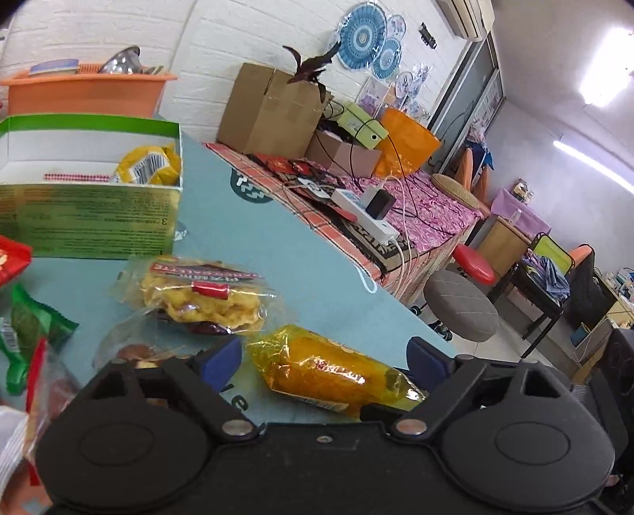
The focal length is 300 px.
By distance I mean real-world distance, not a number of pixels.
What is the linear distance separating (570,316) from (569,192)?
1430 millimetres

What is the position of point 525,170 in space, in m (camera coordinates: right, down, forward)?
(2.335, -1.178, 2.715)

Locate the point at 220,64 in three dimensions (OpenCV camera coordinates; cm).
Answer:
(-27.1, -53.6, 59.2)

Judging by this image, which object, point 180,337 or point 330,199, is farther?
point 330,199

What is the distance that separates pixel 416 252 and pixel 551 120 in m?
3.098

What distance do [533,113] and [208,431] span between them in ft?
12.443

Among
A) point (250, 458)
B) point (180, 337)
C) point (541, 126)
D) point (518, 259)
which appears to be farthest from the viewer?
point (541, 126)

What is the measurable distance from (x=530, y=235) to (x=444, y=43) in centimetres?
169.4

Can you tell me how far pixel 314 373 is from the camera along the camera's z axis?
141 mm

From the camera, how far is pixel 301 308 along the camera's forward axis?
0.803 feet

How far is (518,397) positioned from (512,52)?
8.535ft

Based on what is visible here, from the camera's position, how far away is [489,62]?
68.97 inches

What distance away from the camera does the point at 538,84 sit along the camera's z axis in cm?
164.4

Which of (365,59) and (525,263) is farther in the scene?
(525,263)

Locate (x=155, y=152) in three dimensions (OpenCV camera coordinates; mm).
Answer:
(-140, -99, 201)

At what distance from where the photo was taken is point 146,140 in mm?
297

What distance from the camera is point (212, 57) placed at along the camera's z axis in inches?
22.06

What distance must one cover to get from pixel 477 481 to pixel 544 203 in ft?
12.317

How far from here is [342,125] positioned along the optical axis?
0.862 meters

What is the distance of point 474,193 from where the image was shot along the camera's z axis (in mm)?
2760

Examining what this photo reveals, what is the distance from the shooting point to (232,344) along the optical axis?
119 millimetres

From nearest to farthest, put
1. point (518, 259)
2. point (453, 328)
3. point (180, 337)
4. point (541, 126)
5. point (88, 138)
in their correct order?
point (180, 337) → point (88, 138) → point (453, 328) → point (518, 259) → point (541, 126)

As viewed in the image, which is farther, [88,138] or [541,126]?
[541,126]
